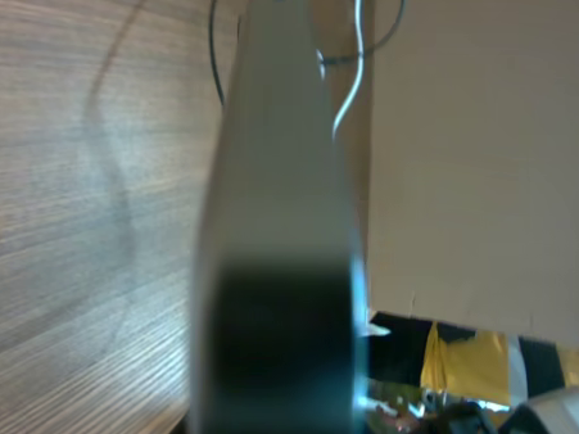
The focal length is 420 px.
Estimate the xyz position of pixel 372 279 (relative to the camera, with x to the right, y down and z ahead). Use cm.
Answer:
(19.0, 14.2, 96.3)

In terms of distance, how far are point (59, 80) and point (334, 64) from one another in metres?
0.489

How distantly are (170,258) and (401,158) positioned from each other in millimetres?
603

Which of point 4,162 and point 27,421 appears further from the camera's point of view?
point 27,421

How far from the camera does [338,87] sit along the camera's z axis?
70.2cm

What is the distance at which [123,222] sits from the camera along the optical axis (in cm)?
34.3

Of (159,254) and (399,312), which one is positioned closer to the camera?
(159,254)

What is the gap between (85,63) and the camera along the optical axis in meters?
0.295

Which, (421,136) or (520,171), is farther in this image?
(421,136)

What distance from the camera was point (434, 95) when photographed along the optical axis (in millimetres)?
806

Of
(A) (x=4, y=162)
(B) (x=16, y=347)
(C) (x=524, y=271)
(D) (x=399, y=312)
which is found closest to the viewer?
(A) (x=4, y=162)

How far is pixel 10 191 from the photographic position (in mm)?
260

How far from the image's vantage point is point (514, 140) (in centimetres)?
76.4

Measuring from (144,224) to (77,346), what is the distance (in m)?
0.111

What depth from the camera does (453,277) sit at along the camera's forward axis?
0.874 meters

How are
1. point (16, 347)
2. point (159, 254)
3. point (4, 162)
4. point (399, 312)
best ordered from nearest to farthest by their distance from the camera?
point (4, 162) → point (16, 347) → point (159, 254) → point (399, 312)

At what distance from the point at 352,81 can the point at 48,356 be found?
0.647 metres

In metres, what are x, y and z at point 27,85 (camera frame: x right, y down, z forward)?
(-0.170, -0.086, 0.261)

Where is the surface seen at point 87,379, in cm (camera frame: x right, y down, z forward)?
(-16.3, 13.1, 32.9)

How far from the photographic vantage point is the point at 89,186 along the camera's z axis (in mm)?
310

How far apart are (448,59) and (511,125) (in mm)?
165

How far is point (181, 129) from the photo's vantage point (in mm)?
391

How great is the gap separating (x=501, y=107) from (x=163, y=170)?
2.121 ft
